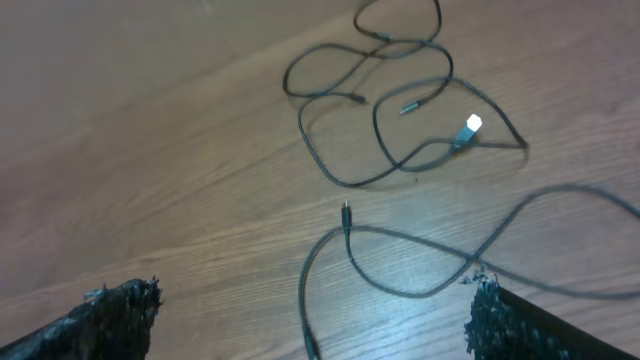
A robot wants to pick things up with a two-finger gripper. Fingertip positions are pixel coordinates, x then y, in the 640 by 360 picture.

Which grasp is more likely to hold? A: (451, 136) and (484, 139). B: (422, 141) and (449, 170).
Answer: A

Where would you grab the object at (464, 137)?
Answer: [[455, 132], [478, 148]]

